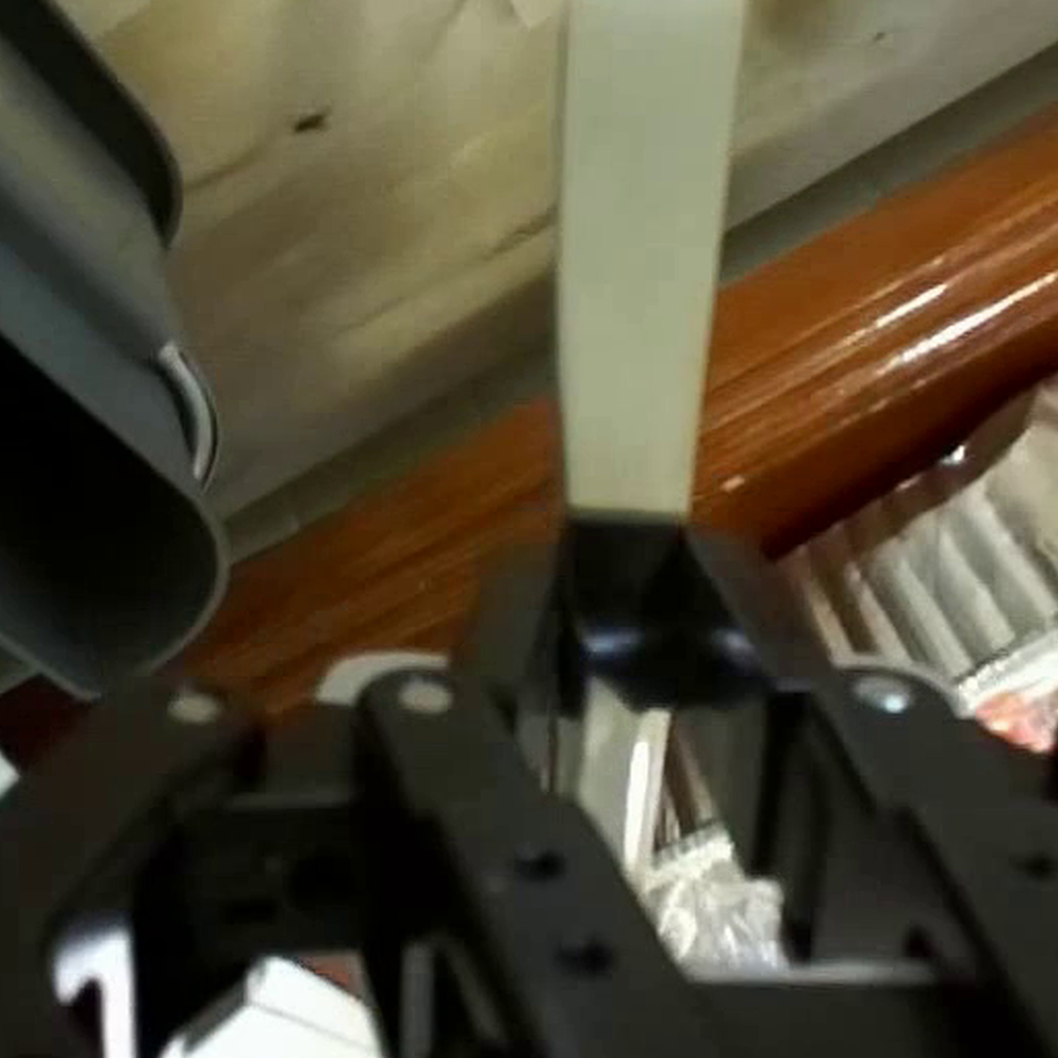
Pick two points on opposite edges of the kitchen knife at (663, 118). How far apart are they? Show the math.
Physical size ≈ 1.6 cm
Opposite edges: (562, 110), (732, 124)
Size in the image = √((732 - 562)² + (124 - 110)²) = 171 px
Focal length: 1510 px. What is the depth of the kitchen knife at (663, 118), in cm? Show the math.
Distance from the camera = focal length × physical size / size in the image = 1510 × 1.6 / 171 = 14.1 cm
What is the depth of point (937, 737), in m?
0.119
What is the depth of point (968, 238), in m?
0.314
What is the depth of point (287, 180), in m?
0.433
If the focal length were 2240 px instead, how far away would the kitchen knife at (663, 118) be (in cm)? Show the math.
Distance from the camera = focal length × physical size / size in the image = 2240 × 1.6 / 171 = 21.0 cm
